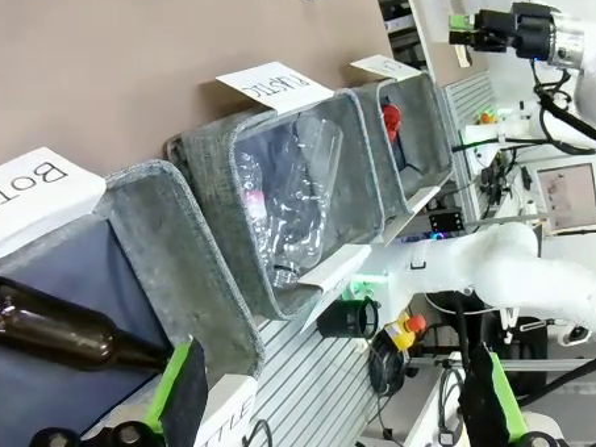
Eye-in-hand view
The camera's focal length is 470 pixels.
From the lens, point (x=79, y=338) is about 14.6 in away.
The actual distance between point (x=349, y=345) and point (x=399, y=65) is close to 25.8 in.
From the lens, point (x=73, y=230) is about 16.4 in away.
